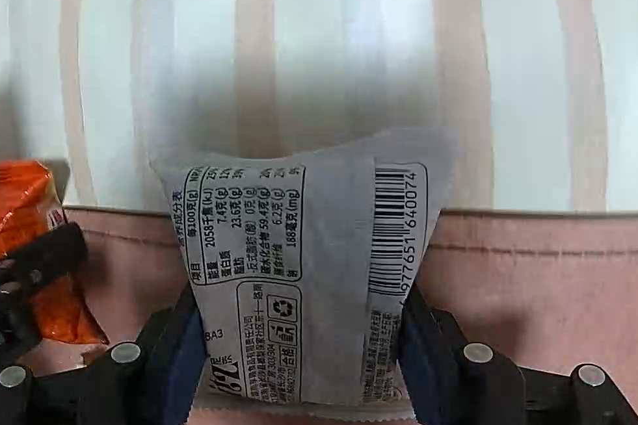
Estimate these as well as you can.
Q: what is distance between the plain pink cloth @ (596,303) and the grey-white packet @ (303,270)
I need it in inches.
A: Somewhere around 3.4 in.
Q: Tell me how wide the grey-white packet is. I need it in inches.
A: 2.4 in or so.
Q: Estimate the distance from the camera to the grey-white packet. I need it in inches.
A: The depth is 3.9 in.
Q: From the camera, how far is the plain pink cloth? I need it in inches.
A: 3.5 in or so.
